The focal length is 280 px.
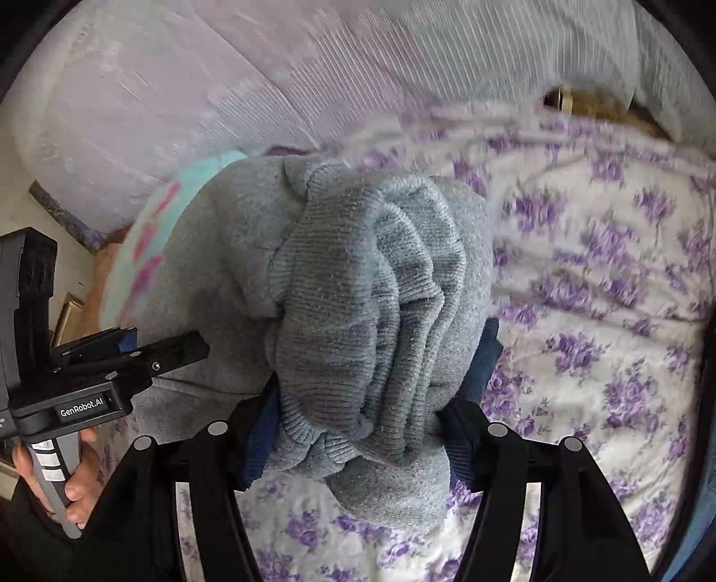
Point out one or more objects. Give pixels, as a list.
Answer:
- purple-flowered bedsheet [604, 314]

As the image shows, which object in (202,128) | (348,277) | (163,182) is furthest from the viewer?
(163,182)

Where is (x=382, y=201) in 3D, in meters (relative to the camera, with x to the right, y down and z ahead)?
(0.008, -0.034, 0.087)

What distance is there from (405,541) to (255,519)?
7.13 inches

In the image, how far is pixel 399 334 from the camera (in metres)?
0.096

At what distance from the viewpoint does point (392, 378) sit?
0.095 metres

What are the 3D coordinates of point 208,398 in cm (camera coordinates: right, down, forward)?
(-7.9, 4.9, 12.3)

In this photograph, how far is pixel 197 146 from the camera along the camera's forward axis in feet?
1.219

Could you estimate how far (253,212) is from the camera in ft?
0.349

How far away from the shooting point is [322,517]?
22.0cm

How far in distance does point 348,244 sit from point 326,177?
0.122 ft

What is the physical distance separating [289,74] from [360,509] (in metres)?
0.412

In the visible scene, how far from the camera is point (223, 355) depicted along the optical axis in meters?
0.124

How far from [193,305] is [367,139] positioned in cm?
28.0

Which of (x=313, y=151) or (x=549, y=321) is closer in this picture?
(x=549, y=321)

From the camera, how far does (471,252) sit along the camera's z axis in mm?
108

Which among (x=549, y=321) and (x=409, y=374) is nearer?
(x=409, y=374)

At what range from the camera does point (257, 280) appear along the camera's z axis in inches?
3.97
